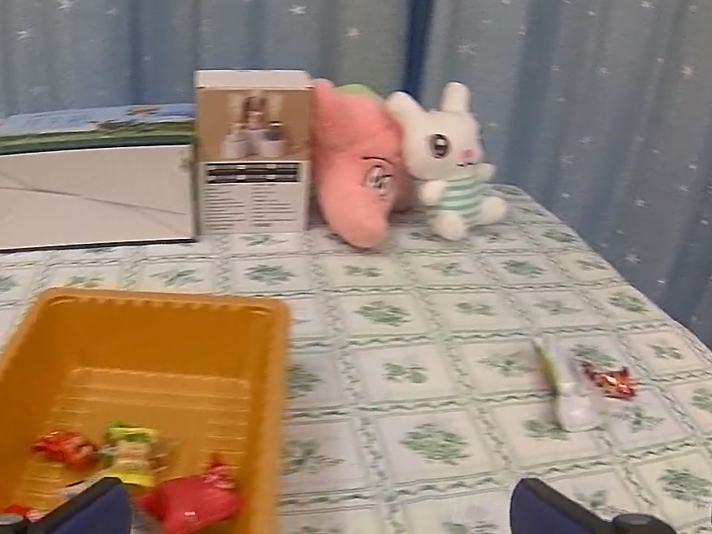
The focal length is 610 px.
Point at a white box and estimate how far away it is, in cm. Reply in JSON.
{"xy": [69, 177], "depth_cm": 62.6}
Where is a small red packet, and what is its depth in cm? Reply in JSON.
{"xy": [186, 504], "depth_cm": 34.5}
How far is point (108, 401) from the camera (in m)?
0.469
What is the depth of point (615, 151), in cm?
94.6
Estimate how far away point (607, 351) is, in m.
0.570
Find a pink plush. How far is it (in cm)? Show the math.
Position in the image: (362, 181)
Opposite edges: (313, 164), (404, 163)
Size in the image = √((404 - 313)² + (164 - 163)²) = 91 px
Real size ≈ 11.3 cm
Distance from the camera = focal length · real size / size in the image = 610 · 11.3 / 91 = 75.7 cm
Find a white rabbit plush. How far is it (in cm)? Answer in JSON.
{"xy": [444, 148], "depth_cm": 68.9}
